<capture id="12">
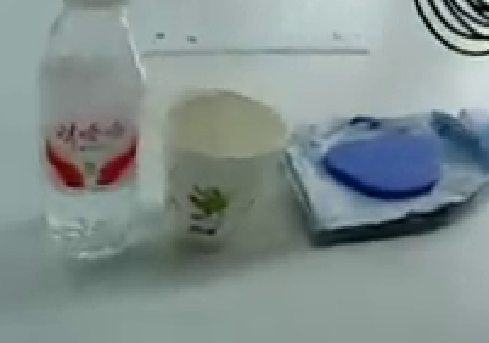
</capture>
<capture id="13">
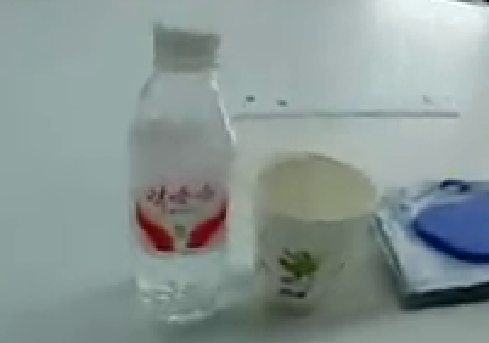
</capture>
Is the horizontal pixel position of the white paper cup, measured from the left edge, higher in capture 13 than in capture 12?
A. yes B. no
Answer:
A.
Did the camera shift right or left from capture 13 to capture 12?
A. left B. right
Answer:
B.
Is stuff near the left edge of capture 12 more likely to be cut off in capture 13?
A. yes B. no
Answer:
B.
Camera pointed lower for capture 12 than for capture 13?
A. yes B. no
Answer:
A.
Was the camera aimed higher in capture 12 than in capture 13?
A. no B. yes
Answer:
A.
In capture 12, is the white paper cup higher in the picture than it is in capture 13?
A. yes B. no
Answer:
A.
